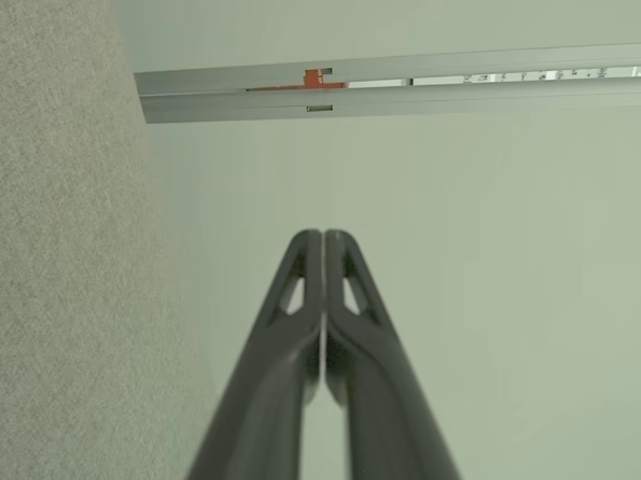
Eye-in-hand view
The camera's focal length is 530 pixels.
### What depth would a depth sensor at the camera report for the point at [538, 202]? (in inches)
30.9

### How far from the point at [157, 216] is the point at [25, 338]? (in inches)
7.2

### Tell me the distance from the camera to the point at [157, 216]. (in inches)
16.0

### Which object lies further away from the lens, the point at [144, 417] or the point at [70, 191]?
point at [144, 417]

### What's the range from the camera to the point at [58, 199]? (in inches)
10.3

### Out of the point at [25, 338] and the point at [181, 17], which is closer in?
point at [25, 338]

